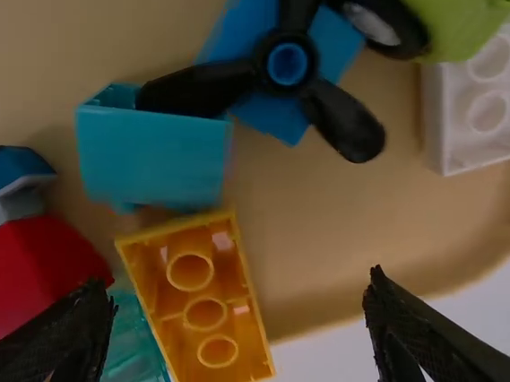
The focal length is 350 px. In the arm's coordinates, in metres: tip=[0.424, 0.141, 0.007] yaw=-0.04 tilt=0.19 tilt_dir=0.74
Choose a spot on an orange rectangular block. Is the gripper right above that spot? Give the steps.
Orange rectangular block: pixel (205, 313)
Where the gripper would land: (227, 273)
Gap right in the picture: about -0.007 m
Gap up in the picture: about -0.013 m
Picture right, in the arm's axes = (cos(yaw), sin(yaw)) = (cos(-0.04), sin(-0.04)) = (0.999, -0.040)
Picture up, in the arm's axes = (-sin(yaw), cos(yaw)) = (0.040, 0.999)
Move = gap right * picture right + gap up * picture up = -0.007 * (0.999, -0.040) + (-0.013) * (0.040, 0.999) = (-0.008, -0.013) m
New position = tip + move = (0.424, 0.141) + (-0.008, -0.013) = (0.416, 0.128) m
Distance to move = sqrt((-0.008)^2 + (-0.013)^2) = 0.015 m
Lined up (within 0.02 m)? 0.015 < 0.02, so yes
